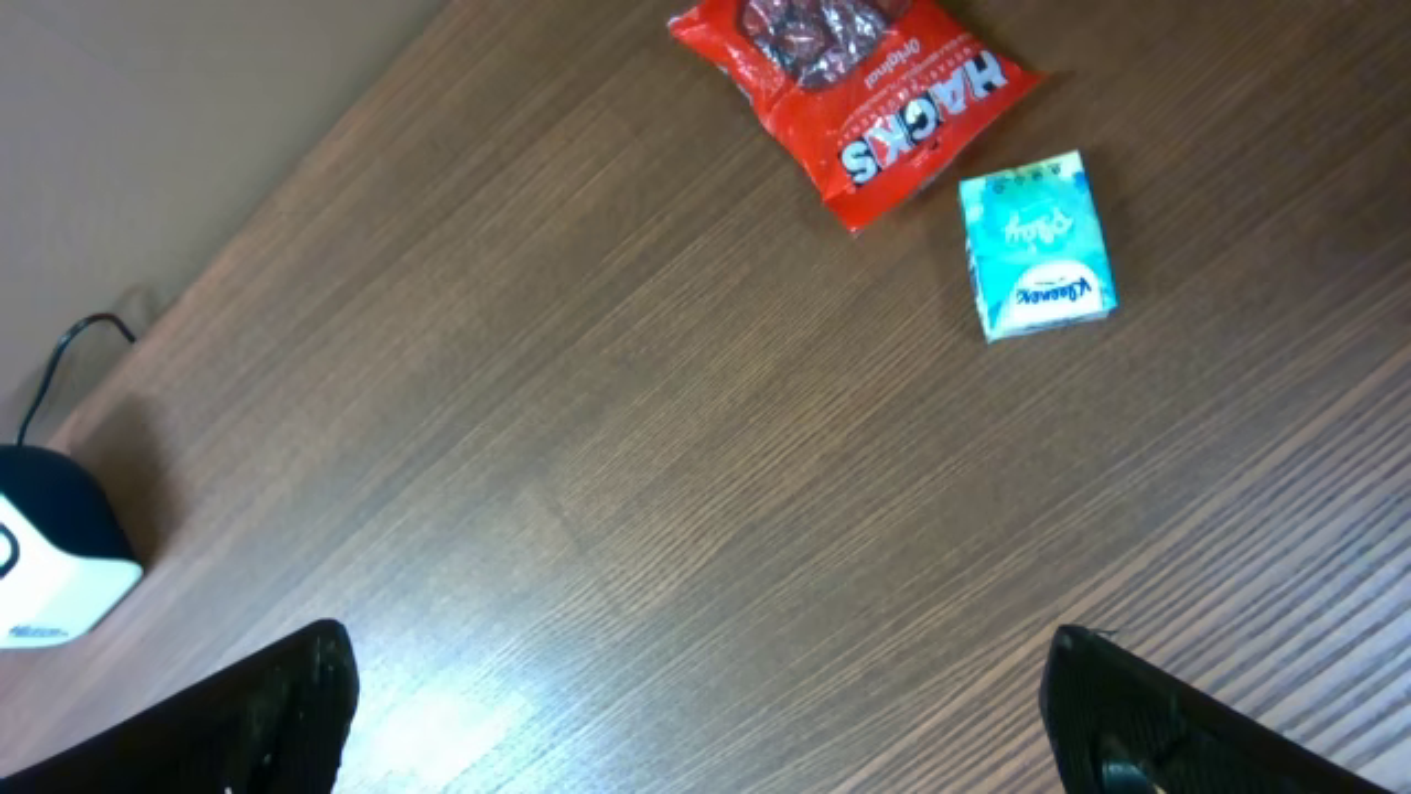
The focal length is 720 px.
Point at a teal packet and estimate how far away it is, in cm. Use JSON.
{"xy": [1041, 267], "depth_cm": 31.4}
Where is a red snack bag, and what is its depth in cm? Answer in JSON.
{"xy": [874, 84], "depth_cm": 34.7}
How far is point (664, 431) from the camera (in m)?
0.386
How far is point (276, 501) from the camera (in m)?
0.458
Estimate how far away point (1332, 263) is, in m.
0.306
